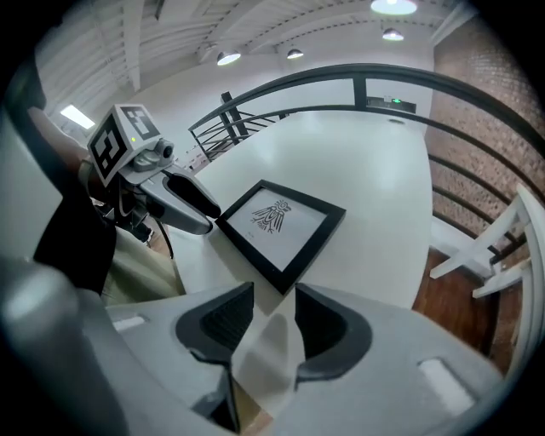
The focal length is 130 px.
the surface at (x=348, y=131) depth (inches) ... 11
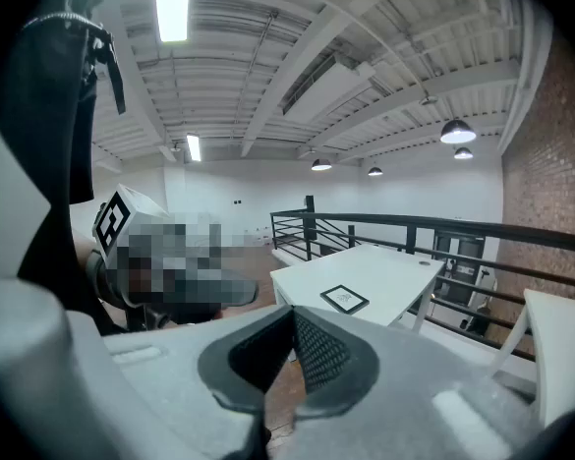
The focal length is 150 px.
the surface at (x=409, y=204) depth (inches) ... 172
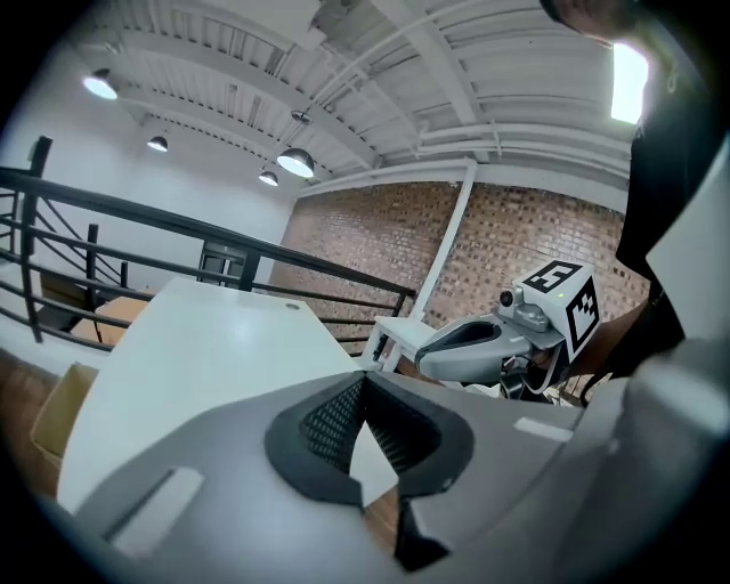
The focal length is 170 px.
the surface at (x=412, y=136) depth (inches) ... 65
